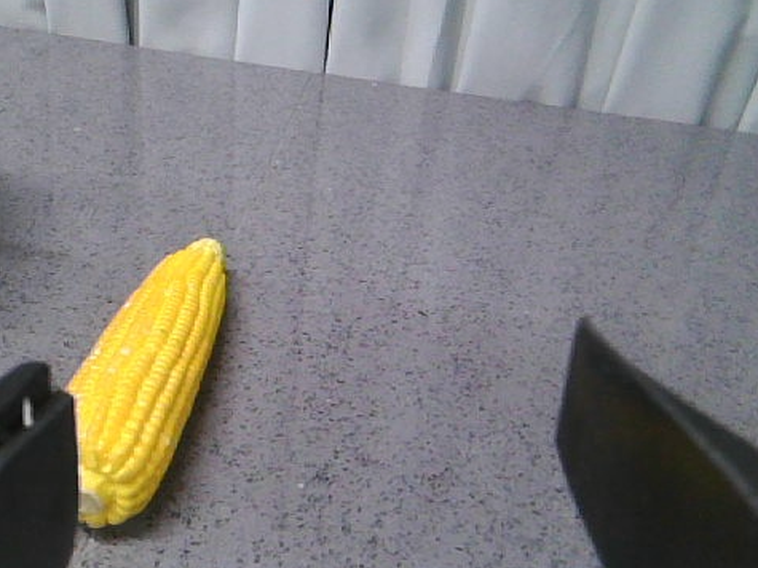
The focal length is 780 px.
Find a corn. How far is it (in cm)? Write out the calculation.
Location: (152, 377)
Opposite edges: (87, 357), (195, 401)
Apparent size = sqrt((195 - 87)^2 + (401 - 357)^2) = 117 px
True size: about 5.0 cm
Depth = focal length * true size / apparent size = 780 * 5.0 / 117 = 33.3 cm
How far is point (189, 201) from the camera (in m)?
0.537
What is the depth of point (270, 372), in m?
0.397
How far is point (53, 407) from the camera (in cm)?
10.8
